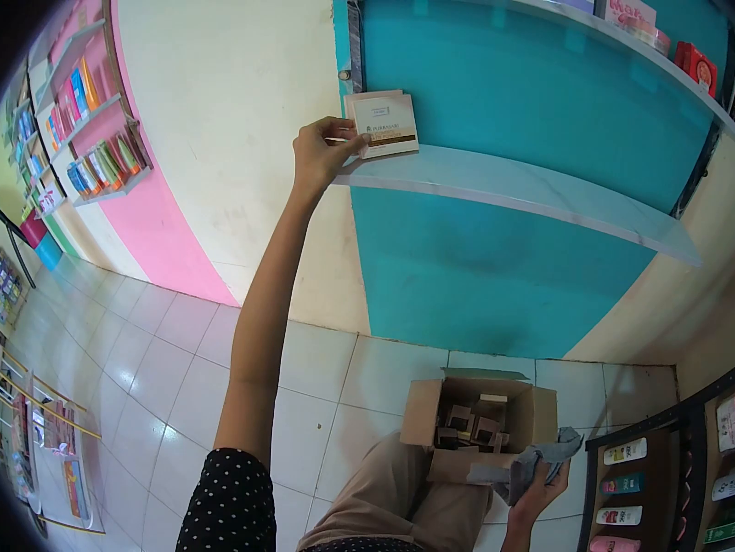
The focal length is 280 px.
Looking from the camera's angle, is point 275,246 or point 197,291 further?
point 197,291

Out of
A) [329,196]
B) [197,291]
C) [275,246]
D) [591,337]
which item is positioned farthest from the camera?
[197,291]

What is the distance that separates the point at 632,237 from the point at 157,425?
139.0cm

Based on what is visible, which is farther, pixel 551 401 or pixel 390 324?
pixel 390 324

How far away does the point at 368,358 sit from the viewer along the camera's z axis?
867 mm

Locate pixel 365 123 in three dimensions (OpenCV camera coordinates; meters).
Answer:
(-0.006, -0.191, 0.318)

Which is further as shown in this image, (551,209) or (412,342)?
(412,342)

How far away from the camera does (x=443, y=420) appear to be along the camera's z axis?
2.203 feet

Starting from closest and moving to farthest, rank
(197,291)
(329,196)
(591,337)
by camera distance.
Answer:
1. (329,196)
2. (591,337)
3. (197,291)

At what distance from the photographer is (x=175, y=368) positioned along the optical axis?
863mm

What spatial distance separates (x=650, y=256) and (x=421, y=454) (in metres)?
0.698

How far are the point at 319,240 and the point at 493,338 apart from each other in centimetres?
56.4

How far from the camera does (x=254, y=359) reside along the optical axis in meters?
0.255

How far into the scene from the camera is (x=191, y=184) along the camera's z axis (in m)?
0.569

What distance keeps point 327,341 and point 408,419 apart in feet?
1.335

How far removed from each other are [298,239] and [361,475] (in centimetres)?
51.2

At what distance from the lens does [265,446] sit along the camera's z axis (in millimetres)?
218

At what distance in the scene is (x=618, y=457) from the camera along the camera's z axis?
1.337 ft

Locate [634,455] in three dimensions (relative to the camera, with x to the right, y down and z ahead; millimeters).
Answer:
(671, 460, 356)

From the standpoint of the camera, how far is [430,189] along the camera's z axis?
320 millimetres

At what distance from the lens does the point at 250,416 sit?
8.63 inches

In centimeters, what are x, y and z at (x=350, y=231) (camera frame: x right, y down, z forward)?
(-3.5, -9.0, 57.5)

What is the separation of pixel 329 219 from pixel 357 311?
33.3 cm
